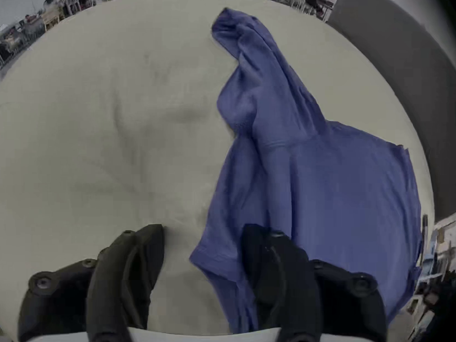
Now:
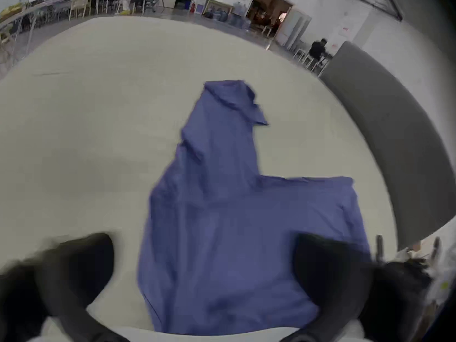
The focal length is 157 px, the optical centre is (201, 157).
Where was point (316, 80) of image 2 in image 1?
[325, 25]
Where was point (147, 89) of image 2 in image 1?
[93, 69]
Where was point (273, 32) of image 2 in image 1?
out of view
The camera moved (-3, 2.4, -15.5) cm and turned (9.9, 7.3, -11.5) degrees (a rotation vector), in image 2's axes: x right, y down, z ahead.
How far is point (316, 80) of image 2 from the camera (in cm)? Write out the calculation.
Same point in image 1: (325, 25)
Lens distortion: too large to triangulate
Depth by eye ≈ 105.2 cm
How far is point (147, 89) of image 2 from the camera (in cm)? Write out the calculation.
Same point in image 1: (93, 69)
Lens distortion: too large to triangulate
Depth by eye ≈ 33.0 cm
